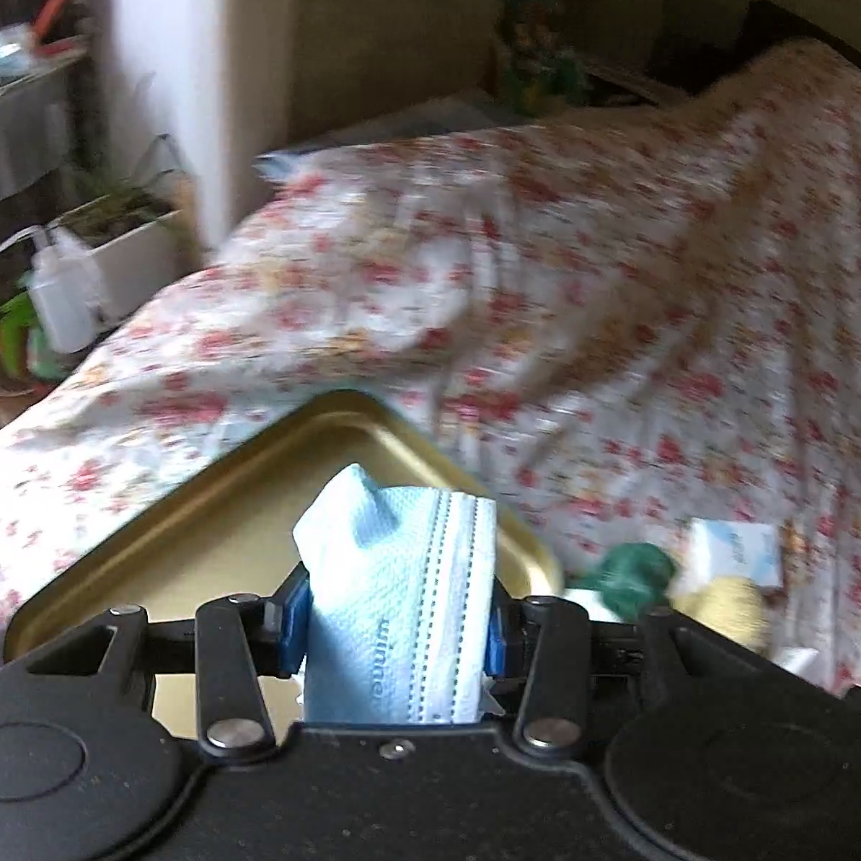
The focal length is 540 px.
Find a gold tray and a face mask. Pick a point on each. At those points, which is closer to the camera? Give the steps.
Gold tray: at (219, 513), depth ≈ 31.7 cm
Face mask: at (403, 607), depth ≈ 11.3 cm
Compare the depths: 11.3 < 31.7
Closer to the camera: face mask
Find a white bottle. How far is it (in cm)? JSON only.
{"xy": [57, 297], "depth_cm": 48.5}
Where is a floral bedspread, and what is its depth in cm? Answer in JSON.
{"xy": [645, 304], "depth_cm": 41.5}
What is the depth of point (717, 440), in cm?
38.3
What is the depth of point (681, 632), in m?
0.09
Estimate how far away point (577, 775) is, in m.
0.05
